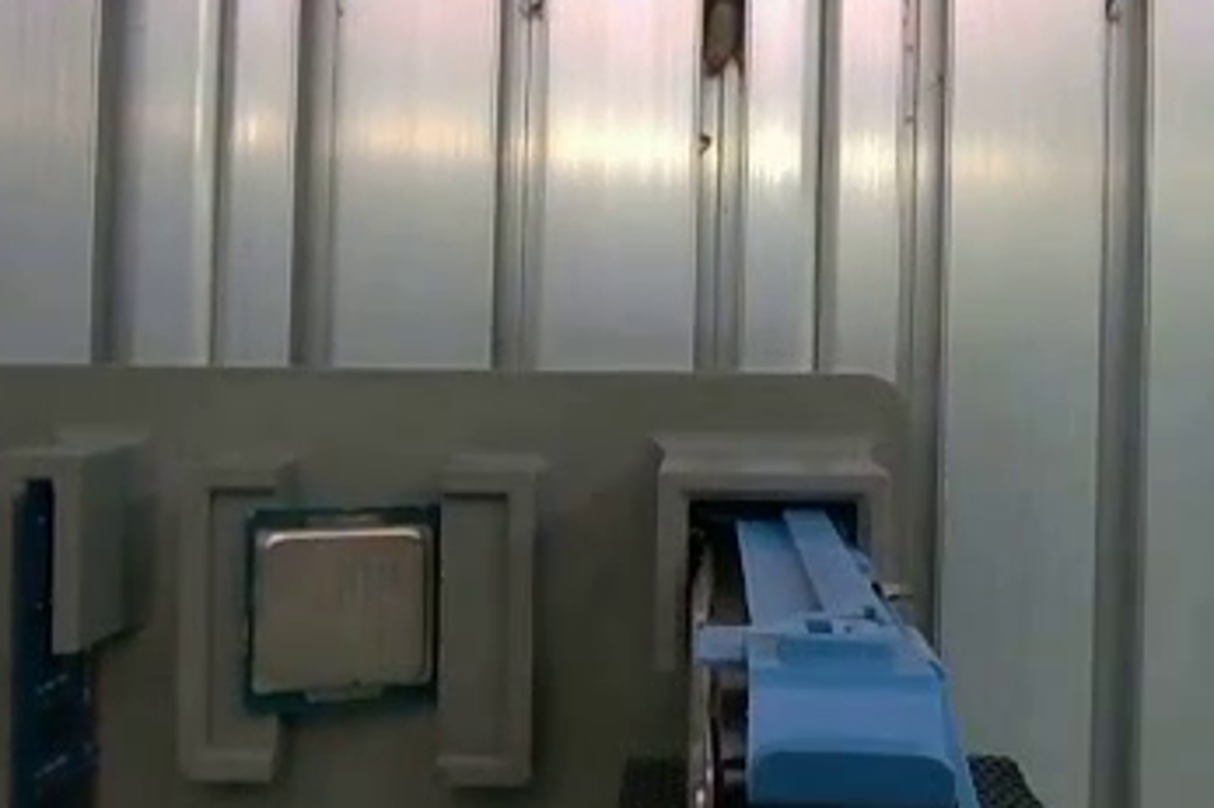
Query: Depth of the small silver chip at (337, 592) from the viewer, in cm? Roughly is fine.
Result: 25 centimetres
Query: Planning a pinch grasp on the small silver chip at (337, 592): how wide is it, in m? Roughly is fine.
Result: 0.03 metres
